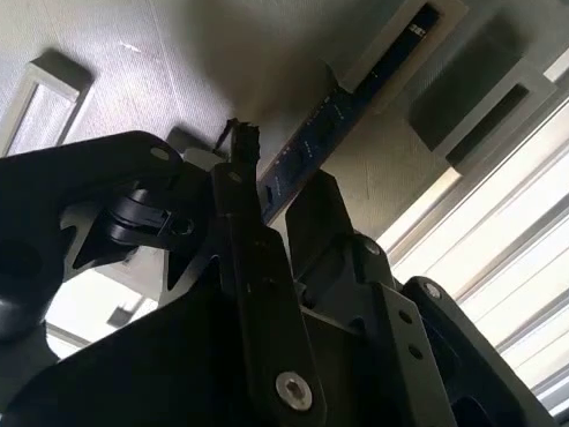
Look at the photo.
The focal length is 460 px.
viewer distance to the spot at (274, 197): 5.9 in
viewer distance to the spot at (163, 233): 4.4 in
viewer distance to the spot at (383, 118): 6.1 in
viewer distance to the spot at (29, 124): 5.7 in
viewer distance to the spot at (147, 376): 2.5 in
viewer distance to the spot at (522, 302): 8.4 in
